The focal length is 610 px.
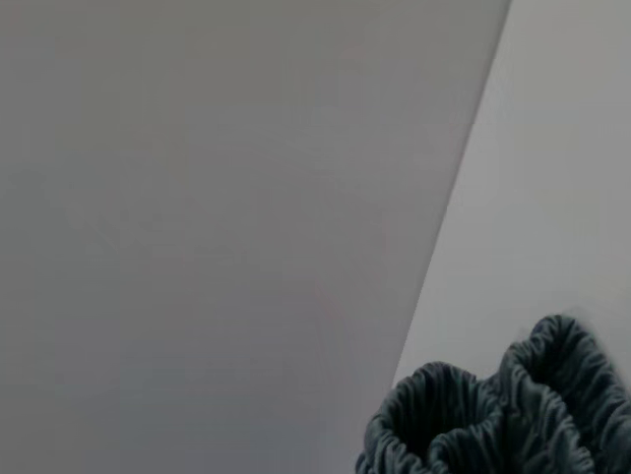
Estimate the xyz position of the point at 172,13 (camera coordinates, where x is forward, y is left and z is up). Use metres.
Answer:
(0.292, 0.067, 0.105)

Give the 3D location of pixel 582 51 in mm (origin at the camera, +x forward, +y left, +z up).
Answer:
(264, -114, 79)

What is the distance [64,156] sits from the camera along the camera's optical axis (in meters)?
0.305

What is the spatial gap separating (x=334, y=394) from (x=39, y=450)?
179 millimetres

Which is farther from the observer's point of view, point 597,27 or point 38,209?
point 38,209

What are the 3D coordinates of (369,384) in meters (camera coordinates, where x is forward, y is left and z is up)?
(0.397, -0.035, -0.096)

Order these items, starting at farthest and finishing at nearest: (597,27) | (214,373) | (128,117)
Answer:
(214,373) > (128,117) > (597,27)

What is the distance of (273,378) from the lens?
0.381 m

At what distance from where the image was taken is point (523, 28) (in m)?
0.313

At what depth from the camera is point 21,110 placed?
0.960 feet

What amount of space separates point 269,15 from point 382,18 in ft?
0.192

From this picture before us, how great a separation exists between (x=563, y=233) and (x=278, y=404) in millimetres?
211

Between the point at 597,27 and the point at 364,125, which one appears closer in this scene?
the point at 597,27

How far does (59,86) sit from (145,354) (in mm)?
154

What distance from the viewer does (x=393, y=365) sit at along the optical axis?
1.296 feet

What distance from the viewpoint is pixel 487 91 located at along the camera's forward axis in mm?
340

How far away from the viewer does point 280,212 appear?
13.46 inches

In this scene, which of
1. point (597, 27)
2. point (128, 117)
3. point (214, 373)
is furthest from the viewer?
point (214, 373)

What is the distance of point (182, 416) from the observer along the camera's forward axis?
377 mm

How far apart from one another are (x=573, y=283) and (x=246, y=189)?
0.171 m

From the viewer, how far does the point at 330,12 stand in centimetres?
31.0

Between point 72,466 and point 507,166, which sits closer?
point 507,166

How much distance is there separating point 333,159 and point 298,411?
16.5 centimetres
